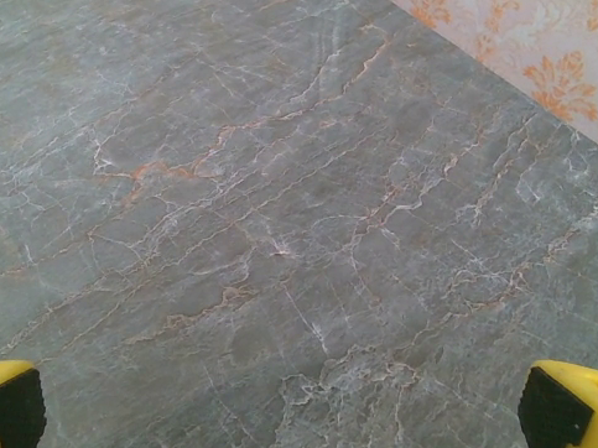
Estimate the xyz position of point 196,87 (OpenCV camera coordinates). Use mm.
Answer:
(-59, -79, 273)

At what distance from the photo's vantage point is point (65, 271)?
19.3 cm

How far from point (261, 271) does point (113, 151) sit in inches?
4.17

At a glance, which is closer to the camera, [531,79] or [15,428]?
[15,428]

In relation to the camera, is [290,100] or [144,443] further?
[290,100]

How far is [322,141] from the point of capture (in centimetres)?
24.3

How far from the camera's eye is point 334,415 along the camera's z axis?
6.26 inches

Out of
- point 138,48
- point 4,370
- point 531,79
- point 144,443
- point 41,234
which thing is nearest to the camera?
point 4,370

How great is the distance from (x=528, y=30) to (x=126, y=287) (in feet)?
0.967

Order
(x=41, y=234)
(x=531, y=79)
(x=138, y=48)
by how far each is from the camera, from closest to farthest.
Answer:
(x=41, y=234), (x=138, y=48), (x=531, y=79)

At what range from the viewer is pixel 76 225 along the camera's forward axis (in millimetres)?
207

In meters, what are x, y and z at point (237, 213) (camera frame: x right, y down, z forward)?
(-0.027, -0.005, 0.213)

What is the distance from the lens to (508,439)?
155 mm

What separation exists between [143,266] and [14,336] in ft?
0.170

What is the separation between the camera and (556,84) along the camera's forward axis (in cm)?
31.4

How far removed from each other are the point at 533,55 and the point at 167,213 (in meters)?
0.262

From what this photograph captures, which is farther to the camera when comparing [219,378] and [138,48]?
[138,48]

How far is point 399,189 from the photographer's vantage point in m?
0.222

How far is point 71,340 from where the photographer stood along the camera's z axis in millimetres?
174

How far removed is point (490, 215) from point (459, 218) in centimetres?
1.4

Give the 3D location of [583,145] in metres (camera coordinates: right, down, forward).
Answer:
(0.141, -0.039, 0.242)

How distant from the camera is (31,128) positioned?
0.250m

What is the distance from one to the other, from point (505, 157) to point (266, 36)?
0.548 ft
